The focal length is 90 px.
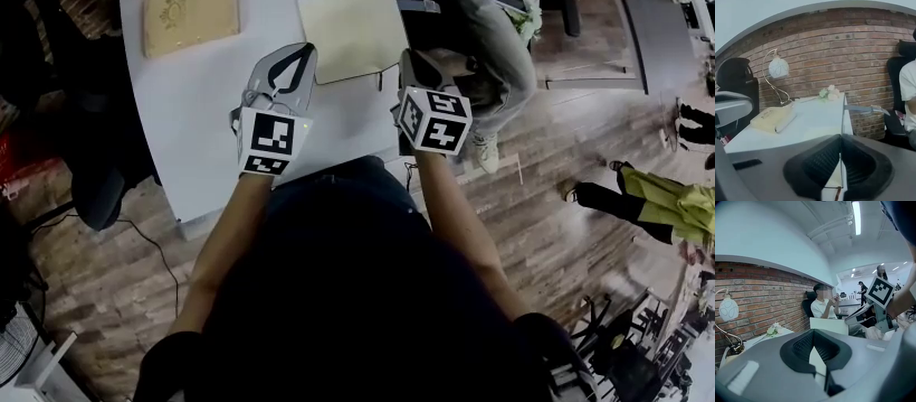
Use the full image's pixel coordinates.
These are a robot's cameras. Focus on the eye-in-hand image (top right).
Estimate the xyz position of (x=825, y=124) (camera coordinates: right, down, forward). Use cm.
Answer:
(4.1, 10.3, 38.7)

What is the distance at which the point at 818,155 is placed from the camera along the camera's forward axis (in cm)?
8.0

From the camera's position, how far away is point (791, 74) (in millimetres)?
776

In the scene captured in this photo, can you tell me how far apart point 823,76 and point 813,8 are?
52.9cm

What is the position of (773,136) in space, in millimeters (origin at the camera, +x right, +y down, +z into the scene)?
(-189, 157, 399)

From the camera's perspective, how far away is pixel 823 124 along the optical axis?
1.273 ft

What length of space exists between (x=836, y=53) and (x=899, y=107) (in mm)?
672

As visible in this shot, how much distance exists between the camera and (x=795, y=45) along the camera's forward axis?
68.0cm

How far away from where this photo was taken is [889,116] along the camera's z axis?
415mm

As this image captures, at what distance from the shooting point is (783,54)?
0.729 meters

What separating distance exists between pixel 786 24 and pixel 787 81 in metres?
0.488

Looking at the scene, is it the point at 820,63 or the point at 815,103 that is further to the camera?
the point at 820,63

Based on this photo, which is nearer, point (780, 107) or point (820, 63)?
point (780, 107)

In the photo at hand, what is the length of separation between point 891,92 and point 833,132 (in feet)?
2.343

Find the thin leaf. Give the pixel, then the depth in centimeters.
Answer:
[823,93], 63.1 centimeters

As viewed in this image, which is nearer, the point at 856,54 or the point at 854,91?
the point at 856,54

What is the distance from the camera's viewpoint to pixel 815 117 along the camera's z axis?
18.12 inches

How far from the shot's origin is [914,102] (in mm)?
326
